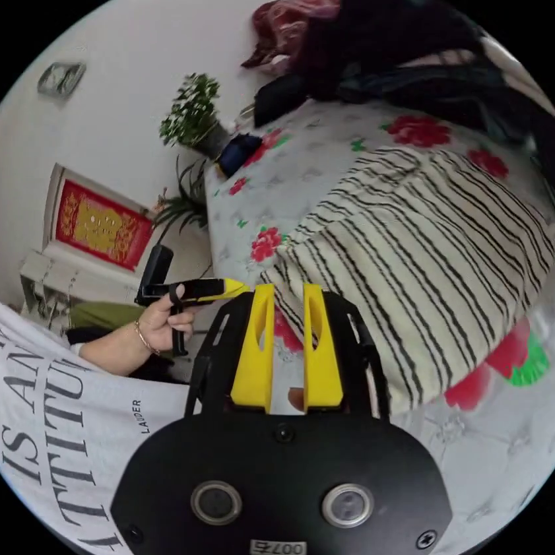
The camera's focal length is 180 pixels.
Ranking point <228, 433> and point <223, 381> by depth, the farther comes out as point <223, 381>.
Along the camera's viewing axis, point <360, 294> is 8 inches out.
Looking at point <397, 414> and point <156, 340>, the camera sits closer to point <397, 414>.
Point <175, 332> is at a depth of 10 inches.
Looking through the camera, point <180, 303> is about 10 inches away.
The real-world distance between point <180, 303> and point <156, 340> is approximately 4 inches.
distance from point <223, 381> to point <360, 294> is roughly 7 inches
